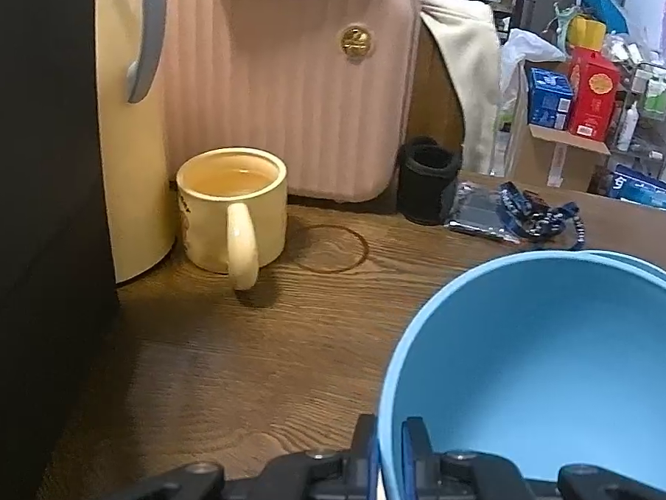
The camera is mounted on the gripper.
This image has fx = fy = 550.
Horizontal move in the image needed to bring the yellow mug at (x=221, y=226) to the blue lanyard at (x=528, y=216): right.
from the camera's view, the pink suitcase at (x=303, y=73) is, relative to the blue lanyard at (x=528, y=216), on the left.
The direction the big blue bowl at (x=544, y=360) must move sideways to be horizontally centred in the image is left.
Looking at the image, the big blue bowl at (x=544, y=360) is positioned relative to the pink suitcase at (x=303, y=73) in this vertical direction: down.
the depth move for the pink suitcase at (x=303, y=73) to reach the big blue bowl at (x=544, y=360), relative to the camera, is closer
Vertical direction of the pink suitcase at (x=303, y=73) from the yellow mug at (x=221, y=226) in the frame: up
